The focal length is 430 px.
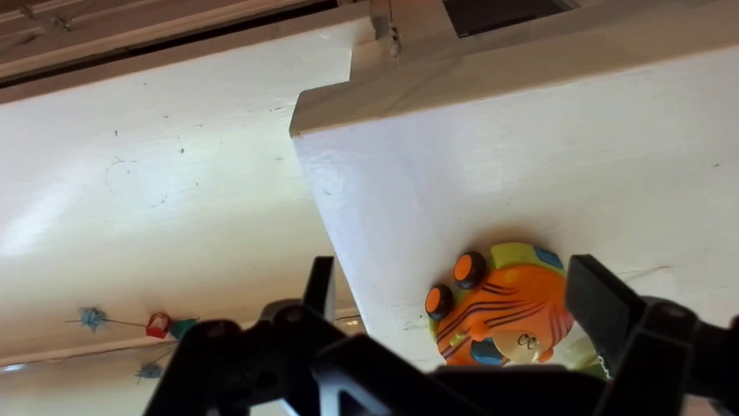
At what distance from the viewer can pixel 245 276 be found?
664mm

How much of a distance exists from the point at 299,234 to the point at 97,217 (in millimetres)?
272

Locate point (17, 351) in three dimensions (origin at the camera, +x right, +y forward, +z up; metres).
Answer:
(-0.650, 0.803, -0.265)

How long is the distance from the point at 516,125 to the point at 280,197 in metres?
0.37

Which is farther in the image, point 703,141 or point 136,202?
point 136,202

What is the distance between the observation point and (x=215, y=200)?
22.44 inches

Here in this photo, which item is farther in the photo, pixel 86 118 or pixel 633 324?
pixel 86 118

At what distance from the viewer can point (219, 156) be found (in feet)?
1.73

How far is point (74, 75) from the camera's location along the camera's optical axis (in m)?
0.49

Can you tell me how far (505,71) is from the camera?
265 mm

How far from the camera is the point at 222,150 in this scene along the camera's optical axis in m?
0.52

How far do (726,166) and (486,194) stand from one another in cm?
15.5

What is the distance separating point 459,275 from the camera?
0.33m

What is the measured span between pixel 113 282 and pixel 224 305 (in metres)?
0.17

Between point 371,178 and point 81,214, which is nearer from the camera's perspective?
point 371,178

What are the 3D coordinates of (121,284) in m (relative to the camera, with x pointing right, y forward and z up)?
(-0.388, 0.679, -0.120)

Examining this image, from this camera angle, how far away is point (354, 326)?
0.71 metres
